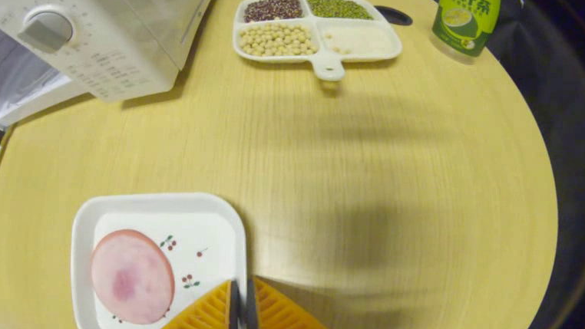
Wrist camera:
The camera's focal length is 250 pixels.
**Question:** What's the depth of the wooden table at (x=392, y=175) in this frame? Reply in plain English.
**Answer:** Approximately 163 mm.

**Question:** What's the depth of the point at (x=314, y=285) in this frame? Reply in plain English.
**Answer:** Approximately 136 mm.

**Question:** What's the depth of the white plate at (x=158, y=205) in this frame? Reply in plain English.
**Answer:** Approximately 151 mm.

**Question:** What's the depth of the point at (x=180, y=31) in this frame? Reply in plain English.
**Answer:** Approximately 185 mm.

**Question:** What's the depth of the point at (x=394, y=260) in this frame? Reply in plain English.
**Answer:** Approximately 140 mm.

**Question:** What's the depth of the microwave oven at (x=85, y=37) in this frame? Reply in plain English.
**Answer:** Approximately 96 mm.

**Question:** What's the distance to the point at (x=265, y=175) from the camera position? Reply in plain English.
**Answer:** It's 167 mm away.

